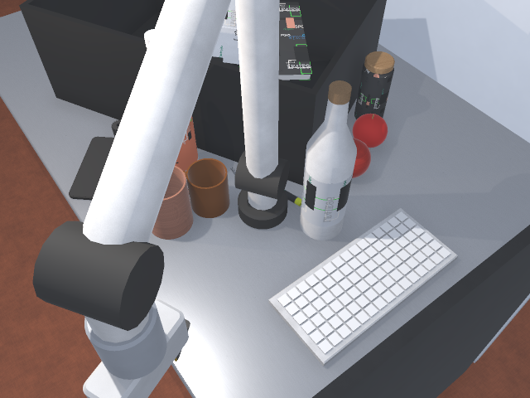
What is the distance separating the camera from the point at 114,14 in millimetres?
1190

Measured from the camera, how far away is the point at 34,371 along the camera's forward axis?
1.657 meters

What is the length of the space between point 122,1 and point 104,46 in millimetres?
330

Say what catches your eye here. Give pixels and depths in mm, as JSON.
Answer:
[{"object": "keyboard", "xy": [361, 284], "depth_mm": 809}, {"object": "mug", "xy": [211, 196], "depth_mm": 869}]

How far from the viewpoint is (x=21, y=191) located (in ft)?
7.014

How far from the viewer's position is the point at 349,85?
67.7 centimetres

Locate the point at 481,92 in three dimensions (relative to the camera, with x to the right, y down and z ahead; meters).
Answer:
(0.488, -0.240, 1.145)

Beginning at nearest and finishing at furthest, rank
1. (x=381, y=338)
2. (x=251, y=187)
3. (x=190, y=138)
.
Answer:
1. (x=381, y=338)
2. (x=251, y=187)
3. (x=190, y=138)

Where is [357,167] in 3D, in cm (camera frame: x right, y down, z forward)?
(16.9, -5.7, 92.8)

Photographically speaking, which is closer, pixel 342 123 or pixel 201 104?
pixel 342 123

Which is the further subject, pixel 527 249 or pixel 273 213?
pixel 273 213

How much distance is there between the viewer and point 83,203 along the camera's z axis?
93.6cm

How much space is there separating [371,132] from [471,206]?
22.9 cm

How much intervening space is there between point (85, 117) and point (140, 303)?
30.96 inches

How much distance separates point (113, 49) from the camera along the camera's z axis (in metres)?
0.925

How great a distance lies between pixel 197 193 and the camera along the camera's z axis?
86.5 centimetres

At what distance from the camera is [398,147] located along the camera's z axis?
102.7cm

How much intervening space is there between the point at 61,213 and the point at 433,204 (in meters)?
1.604
